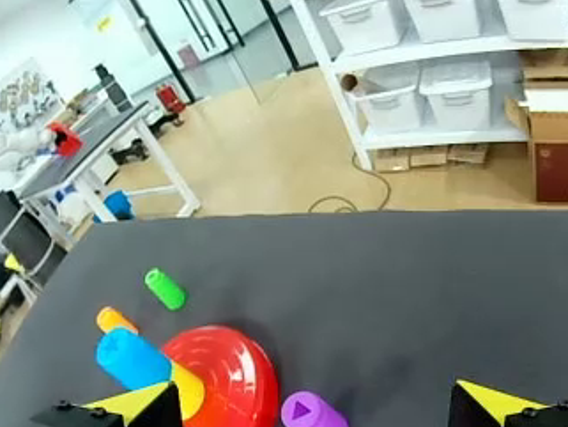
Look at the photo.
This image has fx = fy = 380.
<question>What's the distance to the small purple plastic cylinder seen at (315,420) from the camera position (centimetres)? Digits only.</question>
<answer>22.1</answer>
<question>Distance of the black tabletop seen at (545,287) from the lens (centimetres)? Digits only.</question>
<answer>26.2</answer>
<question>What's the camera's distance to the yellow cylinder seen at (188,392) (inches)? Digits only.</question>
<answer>11.5</answer>
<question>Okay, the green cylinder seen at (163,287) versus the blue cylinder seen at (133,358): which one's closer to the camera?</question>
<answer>blue cylinder</answer>
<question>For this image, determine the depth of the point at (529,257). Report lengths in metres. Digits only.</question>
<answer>0.291</answer>
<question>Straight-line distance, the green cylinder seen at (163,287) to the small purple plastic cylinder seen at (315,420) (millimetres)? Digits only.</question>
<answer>291</answer>
